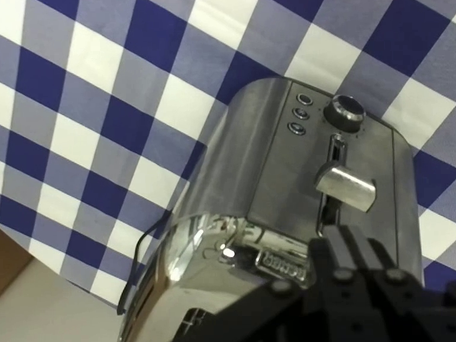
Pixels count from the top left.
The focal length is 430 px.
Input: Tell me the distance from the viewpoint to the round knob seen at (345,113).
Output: 28.4 centimetres.
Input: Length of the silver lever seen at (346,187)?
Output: 3.0 centimetres.
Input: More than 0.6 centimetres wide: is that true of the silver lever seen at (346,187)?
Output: Yes.
